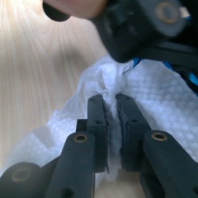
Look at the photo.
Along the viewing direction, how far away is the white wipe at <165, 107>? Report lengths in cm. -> Approx. 8.2 centimeters
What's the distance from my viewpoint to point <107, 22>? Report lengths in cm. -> Approx. 4.6 centimeters
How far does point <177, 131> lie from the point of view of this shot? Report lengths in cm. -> Approx. 7.8 centimeters
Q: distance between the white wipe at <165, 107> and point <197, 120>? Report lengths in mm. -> Approx. 14 millimeters
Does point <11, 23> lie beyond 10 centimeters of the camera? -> Yes
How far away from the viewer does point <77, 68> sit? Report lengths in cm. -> Approx. 15.2 centimeters
